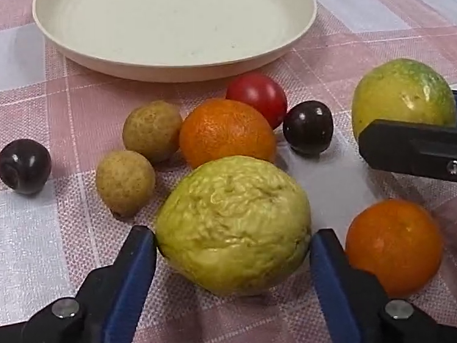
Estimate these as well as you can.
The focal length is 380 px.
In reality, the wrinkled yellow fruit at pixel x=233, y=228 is 5 centimeters wide.
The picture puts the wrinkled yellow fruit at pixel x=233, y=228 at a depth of 12 centimeters.
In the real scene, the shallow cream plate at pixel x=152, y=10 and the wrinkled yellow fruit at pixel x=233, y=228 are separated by 23 centimeters, point to point.
